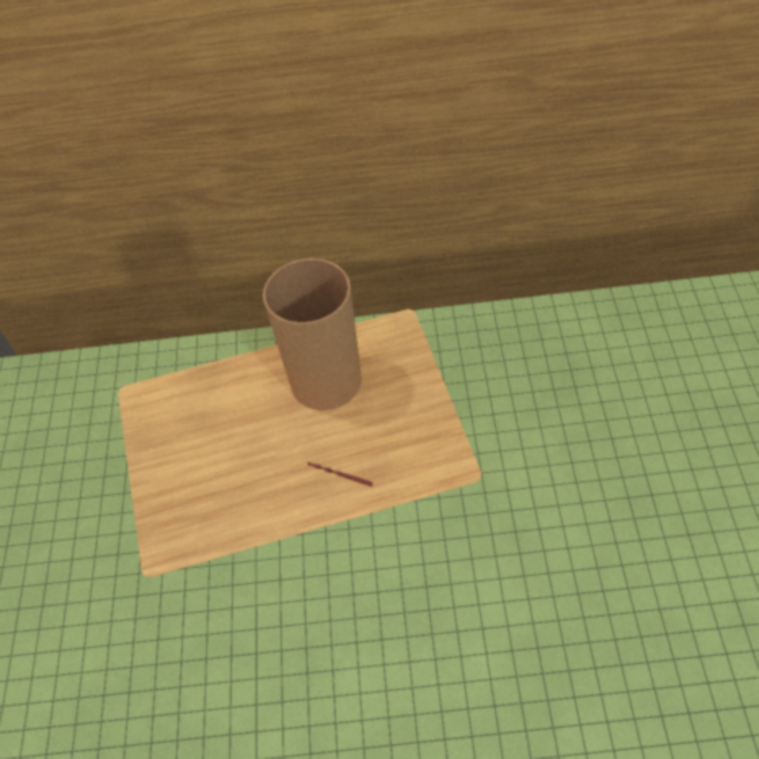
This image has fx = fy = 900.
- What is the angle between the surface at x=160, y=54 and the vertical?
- about 0°
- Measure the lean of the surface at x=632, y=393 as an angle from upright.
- about 90°
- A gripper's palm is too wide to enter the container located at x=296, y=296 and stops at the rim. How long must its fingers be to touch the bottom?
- about 12.4 cm
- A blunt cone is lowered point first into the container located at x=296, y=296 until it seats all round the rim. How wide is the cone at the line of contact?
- about 7.1 cm
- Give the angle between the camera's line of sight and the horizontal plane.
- about 54°
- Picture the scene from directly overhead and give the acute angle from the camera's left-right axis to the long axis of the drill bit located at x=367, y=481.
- about 23°
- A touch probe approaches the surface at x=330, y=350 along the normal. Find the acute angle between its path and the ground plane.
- about 1°
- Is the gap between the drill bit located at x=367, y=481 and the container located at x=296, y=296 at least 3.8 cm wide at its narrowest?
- yes
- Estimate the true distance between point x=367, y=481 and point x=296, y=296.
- about 17.9 cm
